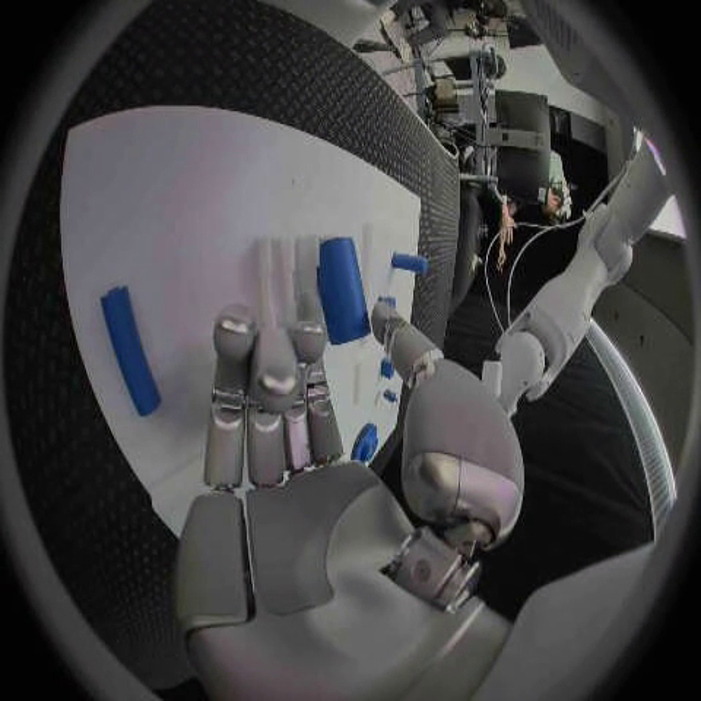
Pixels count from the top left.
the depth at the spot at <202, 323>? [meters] 0.095 meters.
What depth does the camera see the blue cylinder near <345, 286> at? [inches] 5.2 inches.
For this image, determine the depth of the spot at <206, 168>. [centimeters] 7.3 centimeters.
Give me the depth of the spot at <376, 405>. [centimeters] 30.4 centimeters.
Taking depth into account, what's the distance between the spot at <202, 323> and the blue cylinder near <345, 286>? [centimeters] 9.2 centimeters.
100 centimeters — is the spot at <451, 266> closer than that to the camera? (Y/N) Y.
